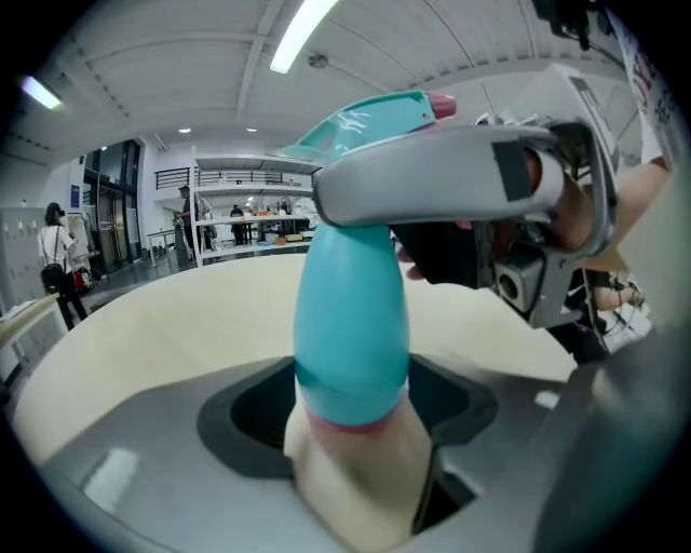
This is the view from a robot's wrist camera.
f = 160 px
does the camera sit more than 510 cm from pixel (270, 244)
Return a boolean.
false

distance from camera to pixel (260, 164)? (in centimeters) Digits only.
193.7

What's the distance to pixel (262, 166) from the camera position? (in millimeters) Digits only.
2019

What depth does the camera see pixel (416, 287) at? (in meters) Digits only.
0.366

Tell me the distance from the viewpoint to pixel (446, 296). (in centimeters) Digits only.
31.2

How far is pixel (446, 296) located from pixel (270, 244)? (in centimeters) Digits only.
235.6

